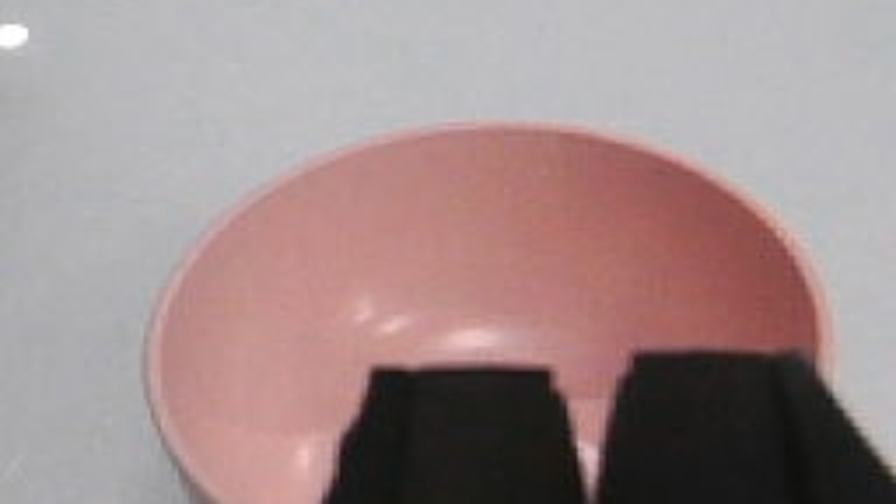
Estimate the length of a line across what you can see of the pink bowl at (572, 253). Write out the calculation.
Actual size ~ 14.1 cm
Edge pixels: (156, 410), (767, 217)
Size in pixels = sqrt((767 - 156)**2 + (410 - 217)**2) = 641 px
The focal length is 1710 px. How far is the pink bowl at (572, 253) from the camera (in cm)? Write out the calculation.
Depth = focal length * actual size / size in pixels = 1710 * 14.1 / 641 = 37.6 cm
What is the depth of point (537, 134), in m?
0.41
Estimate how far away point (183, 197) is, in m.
0.48
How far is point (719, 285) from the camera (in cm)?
40.4
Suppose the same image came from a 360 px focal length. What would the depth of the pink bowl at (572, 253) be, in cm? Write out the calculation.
Depth = focal length * actual size / size in pixels = 360 * 14.1 / 641 = 7.9 cm
